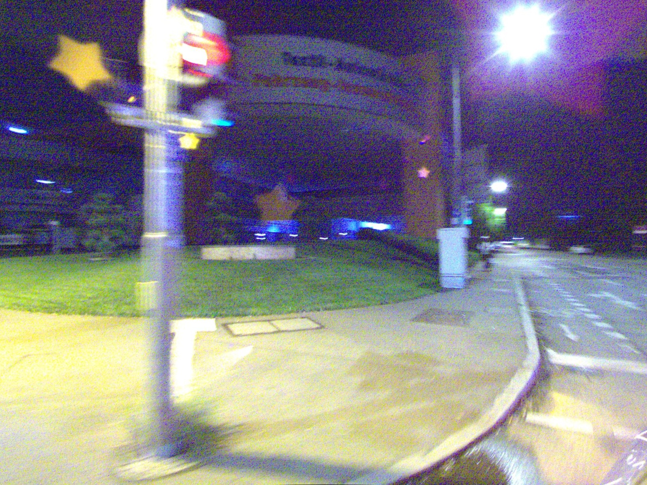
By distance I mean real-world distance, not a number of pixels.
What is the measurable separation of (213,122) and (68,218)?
74564 millimetres

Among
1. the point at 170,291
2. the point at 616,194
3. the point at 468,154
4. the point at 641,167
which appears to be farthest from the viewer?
the point at 616,194

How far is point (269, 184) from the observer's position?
64.2m

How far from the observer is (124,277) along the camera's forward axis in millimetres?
9811

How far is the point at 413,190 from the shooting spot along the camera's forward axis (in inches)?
1496

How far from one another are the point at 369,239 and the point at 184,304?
18908 mm

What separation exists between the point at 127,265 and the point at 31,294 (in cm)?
297

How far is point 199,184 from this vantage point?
49.4m

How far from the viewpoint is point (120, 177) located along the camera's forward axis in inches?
2069

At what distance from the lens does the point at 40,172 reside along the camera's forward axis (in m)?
54.5

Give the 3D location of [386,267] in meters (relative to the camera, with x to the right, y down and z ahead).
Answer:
(2.49, 0.94, 15.72)

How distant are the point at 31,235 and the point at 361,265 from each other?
6425 centimetres

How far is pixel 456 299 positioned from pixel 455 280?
10.4ft

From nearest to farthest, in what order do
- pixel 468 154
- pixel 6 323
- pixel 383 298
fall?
pixel 6 323, pixel 383 298, pixel 468 154

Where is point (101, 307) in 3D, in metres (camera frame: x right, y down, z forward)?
(-4.12, 1.17, 7.52)

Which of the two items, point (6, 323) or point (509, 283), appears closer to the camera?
point (6, 323)

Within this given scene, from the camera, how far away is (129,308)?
7.47 m

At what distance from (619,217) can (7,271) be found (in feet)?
178

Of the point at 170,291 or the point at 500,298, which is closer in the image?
the point at 170,291

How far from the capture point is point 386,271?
46.7 feet

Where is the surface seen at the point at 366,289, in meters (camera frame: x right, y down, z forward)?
(1.08, 1.13, 9.91)

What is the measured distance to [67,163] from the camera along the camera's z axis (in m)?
47.2

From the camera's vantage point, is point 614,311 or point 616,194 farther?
point 616,194
